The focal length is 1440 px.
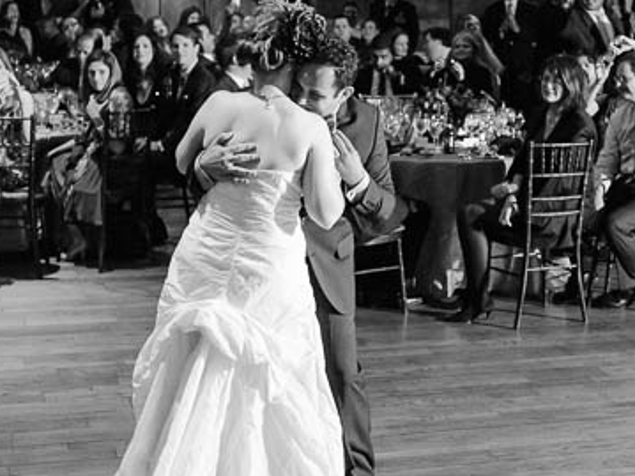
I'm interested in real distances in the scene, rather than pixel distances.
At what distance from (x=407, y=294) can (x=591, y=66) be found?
1.95 m

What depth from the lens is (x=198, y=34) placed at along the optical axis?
31.7ft

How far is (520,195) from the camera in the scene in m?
6.95

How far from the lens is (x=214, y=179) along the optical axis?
4.08 m

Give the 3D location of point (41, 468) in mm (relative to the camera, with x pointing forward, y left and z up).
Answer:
(5042, 940, -784)

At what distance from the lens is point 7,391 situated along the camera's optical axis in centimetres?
594

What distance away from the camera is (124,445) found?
5.26 meters

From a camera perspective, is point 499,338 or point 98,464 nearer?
point 98,464

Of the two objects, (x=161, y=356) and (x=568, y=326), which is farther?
(x=568, y=326)

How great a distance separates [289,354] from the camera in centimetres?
409

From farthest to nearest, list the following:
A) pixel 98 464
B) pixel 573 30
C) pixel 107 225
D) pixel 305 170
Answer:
pixel 573 30
pixel 107 225
pixel 98 464
pixel 305 170

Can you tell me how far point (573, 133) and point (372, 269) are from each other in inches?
47.2

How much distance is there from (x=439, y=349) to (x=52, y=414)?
1.86 metres

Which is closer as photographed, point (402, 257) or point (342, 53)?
point (342, 53)

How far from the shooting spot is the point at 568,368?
6287mm

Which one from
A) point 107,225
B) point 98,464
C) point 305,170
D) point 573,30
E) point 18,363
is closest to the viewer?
point 305,170

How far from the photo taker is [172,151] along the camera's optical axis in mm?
8186

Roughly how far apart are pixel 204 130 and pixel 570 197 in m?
3.23

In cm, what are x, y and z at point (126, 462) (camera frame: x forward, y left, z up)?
(418, 54, -64)

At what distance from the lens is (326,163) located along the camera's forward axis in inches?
159

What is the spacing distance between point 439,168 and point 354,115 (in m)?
2.49

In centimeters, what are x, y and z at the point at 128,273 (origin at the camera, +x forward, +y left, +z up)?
(824, 106, -20)

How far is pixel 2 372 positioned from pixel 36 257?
199 cm
